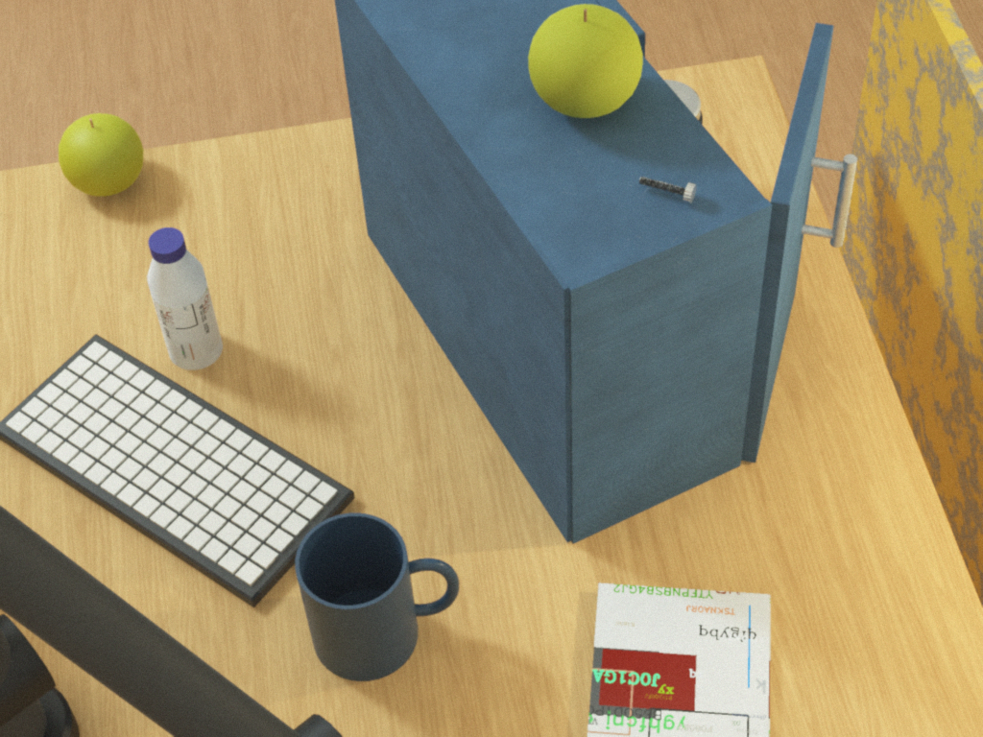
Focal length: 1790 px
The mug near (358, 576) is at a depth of 1.4 m.
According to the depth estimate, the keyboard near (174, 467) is 1.5 m from the camera.
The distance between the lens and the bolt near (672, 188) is 1.3 m.
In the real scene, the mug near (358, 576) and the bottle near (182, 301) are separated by 0.3 m, point to point.
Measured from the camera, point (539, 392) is 1.4 m away.
